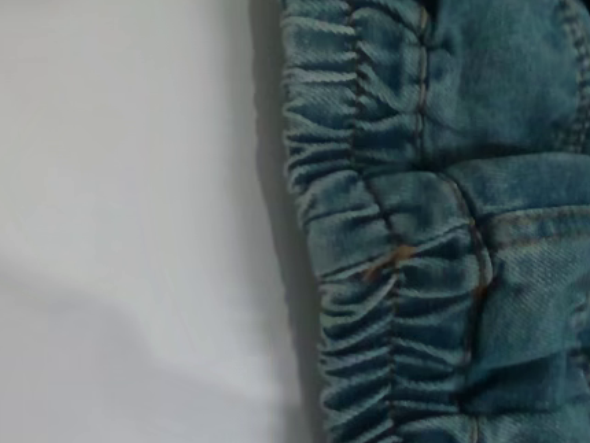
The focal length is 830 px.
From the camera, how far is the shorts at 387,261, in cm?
The camera is 20.0 cm from the shorts at 387,261.
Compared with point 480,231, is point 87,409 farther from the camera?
Nope.
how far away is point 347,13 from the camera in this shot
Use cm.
Around 20.9 cm.
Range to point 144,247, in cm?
That's 18.8 cm.
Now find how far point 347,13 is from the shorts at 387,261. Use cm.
About 6.2 cm apart.
